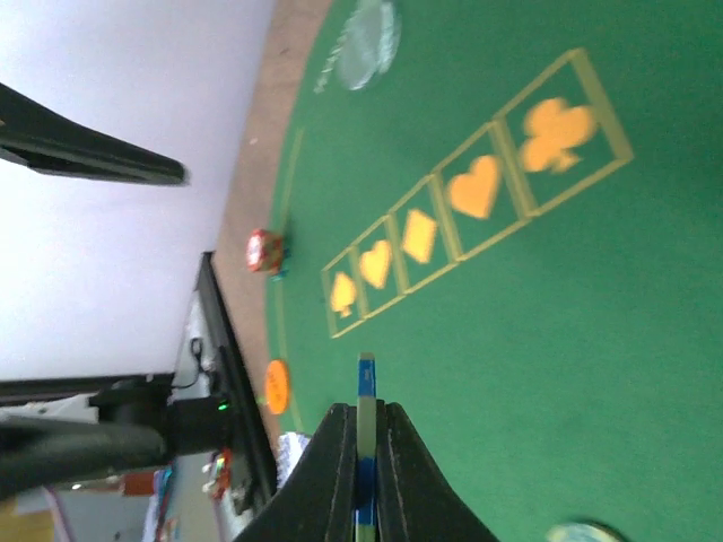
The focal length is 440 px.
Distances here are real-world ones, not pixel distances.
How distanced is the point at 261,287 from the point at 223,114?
293mm

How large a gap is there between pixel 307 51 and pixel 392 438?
0.41 m

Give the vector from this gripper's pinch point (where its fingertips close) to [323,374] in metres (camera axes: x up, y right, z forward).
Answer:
(-0.045, -0.029, 0.243)

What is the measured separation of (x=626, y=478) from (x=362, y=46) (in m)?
0.29

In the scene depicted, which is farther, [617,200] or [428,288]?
[428,288]

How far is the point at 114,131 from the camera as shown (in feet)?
1.89

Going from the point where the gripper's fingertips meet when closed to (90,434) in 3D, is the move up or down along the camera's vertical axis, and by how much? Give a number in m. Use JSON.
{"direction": "down", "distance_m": 0.022}

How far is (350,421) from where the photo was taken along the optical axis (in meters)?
0.08

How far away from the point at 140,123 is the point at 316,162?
345 mm

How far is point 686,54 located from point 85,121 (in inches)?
24.68

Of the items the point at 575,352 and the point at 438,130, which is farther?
the point at 438,130

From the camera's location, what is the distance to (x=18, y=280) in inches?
24.98

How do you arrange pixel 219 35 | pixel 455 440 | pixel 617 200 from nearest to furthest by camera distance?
1. pixel 617 200
2. pixel 455 440
3. pixel 219 35

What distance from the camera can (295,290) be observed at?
393 millimetres

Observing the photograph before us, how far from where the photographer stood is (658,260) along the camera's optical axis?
14.6 cm

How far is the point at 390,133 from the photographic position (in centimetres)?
28.5

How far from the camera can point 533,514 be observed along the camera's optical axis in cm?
17.8

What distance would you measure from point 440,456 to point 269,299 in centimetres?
26.6

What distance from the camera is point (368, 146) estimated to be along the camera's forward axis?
30.5 centimetres

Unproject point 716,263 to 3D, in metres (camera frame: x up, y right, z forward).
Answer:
(0.002, 0.108, 0.132)

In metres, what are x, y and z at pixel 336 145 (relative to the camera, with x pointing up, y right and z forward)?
(0.099, -0.018, 0.347)

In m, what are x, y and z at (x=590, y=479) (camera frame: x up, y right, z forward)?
(-0.076, 0.085, 0.160)

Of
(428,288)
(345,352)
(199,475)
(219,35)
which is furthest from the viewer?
(199,475)

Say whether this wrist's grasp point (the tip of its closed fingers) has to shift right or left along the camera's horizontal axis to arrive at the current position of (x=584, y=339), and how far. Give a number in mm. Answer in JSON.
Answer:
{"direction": "right", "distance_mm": 84}

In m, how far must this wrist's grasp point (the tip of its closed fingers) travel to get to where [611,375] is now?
0.11

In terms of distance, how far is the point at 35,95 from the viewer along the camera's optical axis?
0.52 m

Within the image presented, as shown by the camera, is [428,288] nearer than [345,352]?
Yes
